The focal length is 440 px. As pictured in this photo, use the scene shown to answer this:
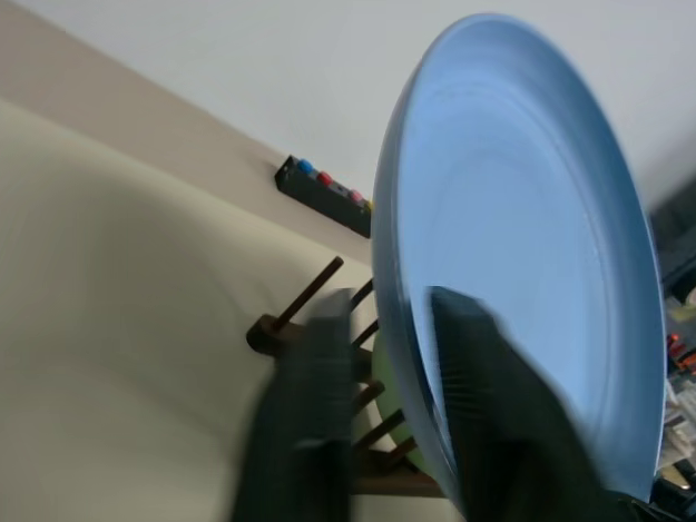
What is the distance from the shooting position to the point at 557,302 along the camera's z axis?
0.202 metres

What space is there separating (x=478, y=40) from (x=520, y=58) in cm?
3.2

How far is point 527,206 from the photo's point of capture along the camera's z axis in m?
0.194

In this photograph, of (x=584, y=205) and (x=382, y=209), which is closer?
(x=382, y=209)

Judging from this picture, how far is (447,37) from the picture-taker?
145 mm

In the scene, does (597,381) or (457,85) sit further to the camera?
(597,381)

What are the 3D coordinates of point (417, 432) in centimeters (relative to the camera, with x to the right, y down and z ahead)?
(1.6, 3.9, 9.9)

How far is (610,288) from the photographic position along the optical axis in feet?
0.723

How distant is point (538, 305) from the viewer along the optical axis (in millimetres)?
193

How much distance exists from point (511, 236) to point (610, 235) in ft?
0.253

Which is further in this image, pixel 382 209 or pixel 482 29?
pixel 482 29

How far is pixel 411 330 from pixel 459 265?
0.212 ft

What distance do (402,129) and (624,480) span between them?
0.574 feet

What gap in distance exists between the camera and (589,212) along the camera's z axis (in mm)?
223

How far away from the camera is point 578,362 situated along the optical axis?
7.86 inches

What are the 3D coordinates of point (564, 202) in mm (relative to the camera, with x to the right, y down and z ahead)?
(106, -29, 214)

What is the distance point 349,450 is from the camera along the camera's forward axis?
62 mm
